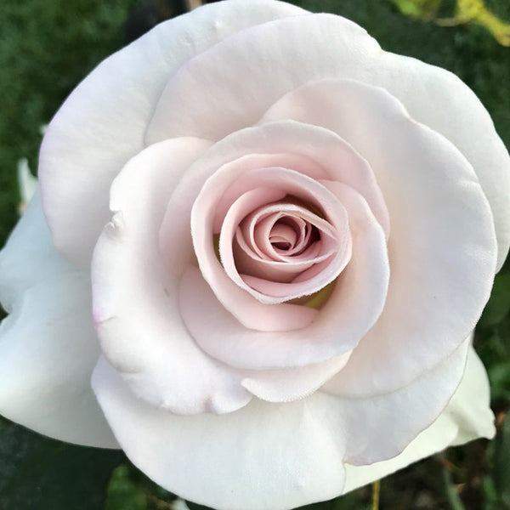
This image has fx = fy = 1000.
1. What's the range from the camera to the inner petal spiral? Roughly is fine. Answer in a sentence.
The range from the camera to the inner petal spiral is 20 centimetres.
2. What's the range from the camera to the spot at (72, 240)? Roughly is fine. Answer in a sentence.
The range from the camera to the spot at (72, 240) is 20 centimetres.
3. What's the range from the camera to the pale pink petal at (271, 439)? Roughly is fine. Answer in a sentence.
The range from the camera to the pale pink petal at (271, 439) is 20 centimetres.
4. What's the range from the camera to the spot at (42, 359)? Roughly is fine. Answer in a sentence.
The range from the camera to the spot at (42, 359) is 21 centimetres.
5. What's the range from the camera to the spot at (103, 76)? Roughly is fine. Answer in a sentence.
The range from the camera to the spot at (103, 76) is 20 centimetres.
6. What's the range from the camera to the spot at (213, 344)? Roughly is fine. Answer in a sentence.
The range from the camera to the spot at (213, 344) is 20 centimetres.
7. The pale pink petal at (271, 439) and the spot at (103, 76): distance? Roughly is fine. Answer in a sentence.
Taking depth into account, the pale pink petal at (271, 439) and the spot at (103, 76) are 8 centimetres apart.
